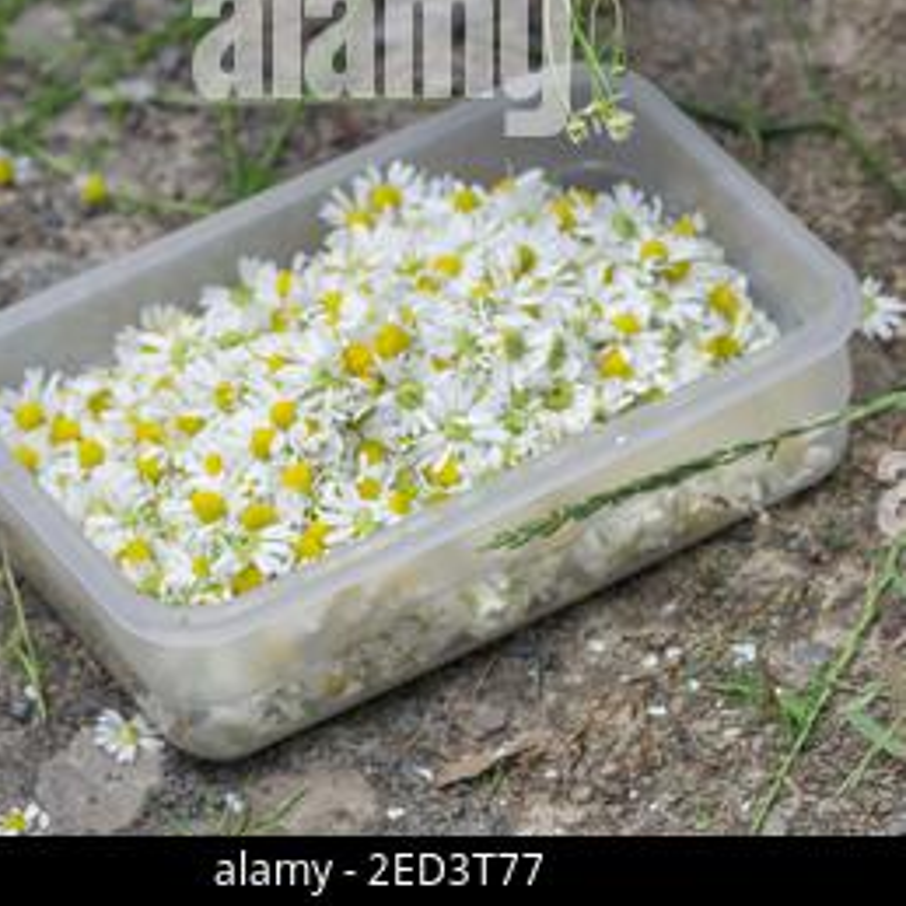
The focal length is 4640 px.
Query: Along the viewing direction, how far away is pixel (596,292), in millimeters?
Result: 1186 millimeters
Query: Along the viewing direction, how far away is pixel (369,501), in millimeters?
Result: 1145 millimeters
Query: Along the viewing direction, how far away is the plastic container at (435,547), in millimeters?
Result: 1123 millimeters
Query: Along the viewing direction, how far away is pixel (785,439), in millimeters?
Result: 1160 millimeters
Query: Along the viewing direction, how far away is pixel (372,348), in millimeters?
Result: 1167 millimeters
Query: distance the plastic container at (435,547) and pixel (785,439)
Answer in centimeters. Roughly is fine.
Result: 10 centimeters
